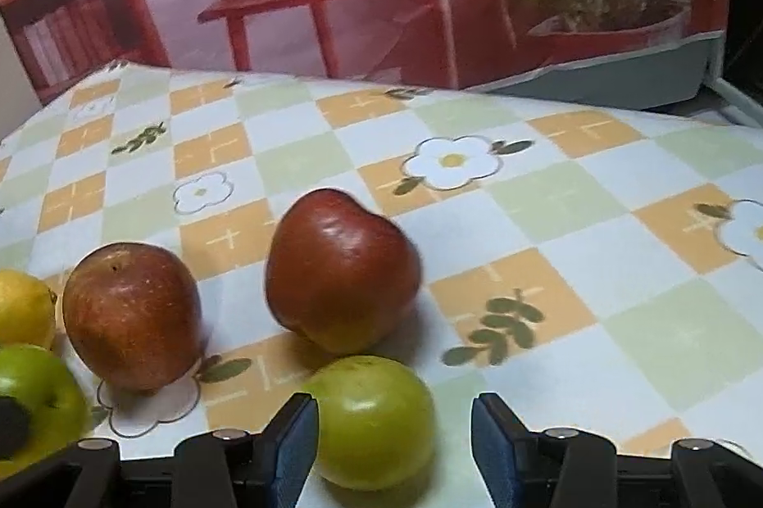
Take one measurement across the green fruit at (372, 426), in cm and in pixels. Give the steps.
Physical size ≈ 4.5 cm
Edge pixels: (361, 355), (383, 488)
Size in pixels = √((383 - 361)² + (488 - 355)²) = 135 px
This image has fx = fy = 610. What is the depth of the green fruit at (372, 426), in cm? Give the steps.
Depth = focal length · physical size / size in pixels = 610 · 4.5 / 135 = 20.3 cm
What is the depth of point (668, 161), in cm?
31.8
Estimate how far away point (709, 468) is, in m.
0.08
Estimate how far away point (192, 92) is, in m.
0.50
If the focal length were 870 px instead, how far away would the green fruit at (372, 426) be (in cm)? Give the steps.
Depth = focal length · physical size / size in pixels = 870 · 4.5 / 135 = 29.0 cm
